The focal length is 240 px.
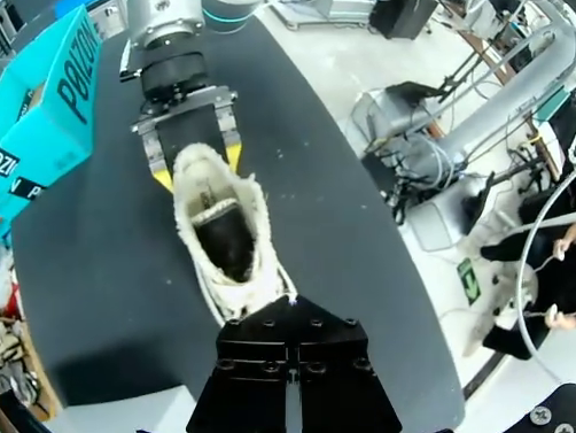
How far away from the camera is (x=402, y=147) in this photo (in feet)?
3.245

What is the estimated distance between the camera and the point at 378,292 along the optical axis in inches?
12.43

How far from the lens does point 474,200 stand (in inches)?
33.31

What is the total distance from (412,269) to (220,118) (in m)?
0.345

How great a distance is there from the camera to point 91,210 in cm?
27.6

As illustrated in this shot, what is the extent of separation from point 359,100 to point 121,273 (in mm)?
1085

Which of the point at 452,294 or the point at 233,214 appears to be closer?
the point at 233,214

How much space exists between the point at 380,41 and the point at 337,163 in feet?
6.517

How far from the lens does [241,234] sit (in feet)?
0.813

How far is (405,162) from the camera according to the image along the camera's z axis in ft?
3.451

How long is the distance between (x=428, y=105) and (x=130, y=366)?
1.398m

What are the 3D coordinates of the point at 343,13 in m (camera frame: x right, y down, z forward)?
(0.436, -1.604, 1.380)

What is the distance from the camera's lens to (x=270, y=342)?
2.96 inches

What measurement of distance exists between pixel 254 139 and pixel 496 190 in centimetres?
181.9

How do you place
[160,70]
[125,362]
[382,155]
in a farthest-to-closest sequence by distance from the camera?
[382,155] > [125,362] > [160,70]

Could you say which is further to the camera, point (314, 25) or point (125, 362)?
point (314, 25)

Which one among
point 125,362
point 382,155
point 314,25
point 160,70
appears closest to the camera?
point 160,70

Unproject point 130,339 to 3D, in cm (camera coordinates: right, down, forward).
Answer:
(-21.2, 16.6, 24.4)

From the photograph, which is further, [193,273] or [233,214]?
[193,273]

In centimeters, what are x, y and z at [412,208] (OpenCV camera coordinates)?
(55.4, -3.4, 98.3)

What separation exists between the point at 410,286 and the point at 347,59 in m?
1.647

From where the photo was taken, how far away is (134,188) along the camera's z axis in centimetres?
29.7

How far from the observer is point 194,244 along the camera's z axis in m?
0.224
